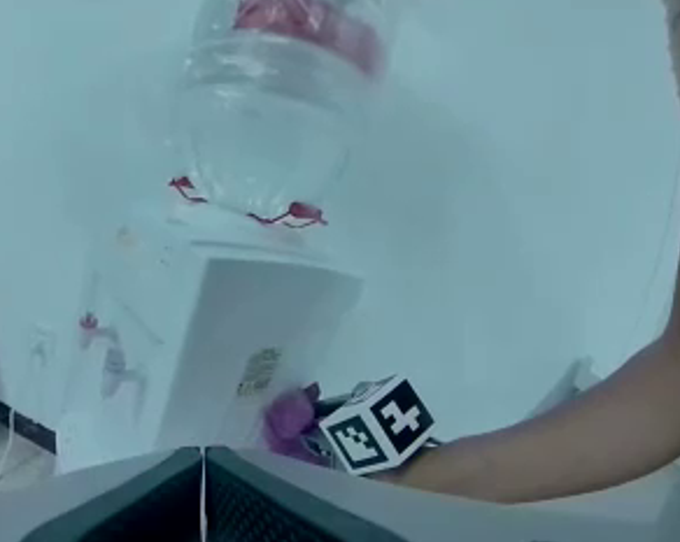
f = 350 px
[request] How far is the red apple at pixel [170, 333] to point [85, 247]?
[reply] I don't see any red apple in this image.
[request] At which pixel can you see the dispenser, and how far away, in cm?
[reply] [234, 336], 32.6 centimetres
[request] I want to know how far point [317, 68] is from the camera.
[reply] about 35.8 centimetres
